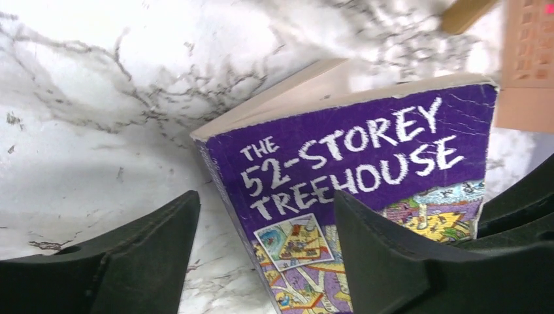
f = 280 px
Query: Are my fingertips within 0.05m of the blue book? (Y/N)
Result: N
